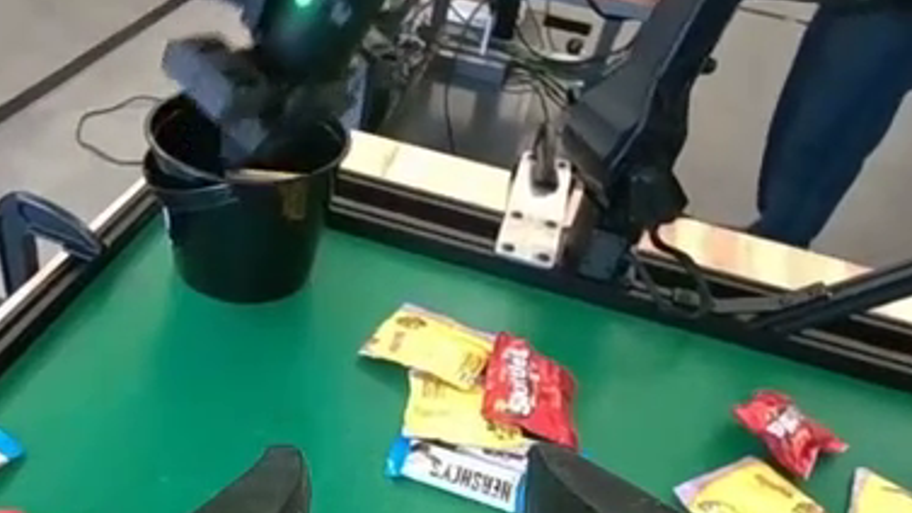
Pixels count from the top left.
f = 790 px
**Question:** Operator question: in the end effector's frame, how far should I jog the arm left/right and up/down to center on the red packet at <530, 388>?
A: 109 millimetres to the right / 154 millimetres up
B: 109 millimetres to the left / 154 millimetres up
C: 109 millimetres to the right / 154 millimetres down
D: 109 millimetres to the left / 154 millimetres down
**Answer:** C

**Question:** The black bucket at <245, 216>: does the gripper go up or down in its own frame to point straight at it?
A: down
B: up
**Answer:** A

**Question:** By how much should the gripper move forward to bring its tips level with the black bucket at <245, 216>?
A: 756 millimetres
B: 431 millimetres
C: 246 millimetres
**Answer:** B

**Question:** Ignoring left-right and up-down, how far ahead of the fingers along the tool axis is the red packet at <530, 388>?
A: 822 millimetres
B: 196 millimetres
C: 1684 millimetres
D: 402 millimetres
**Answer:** D

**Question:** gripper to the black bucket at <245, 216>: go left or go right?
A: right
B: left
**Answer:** B

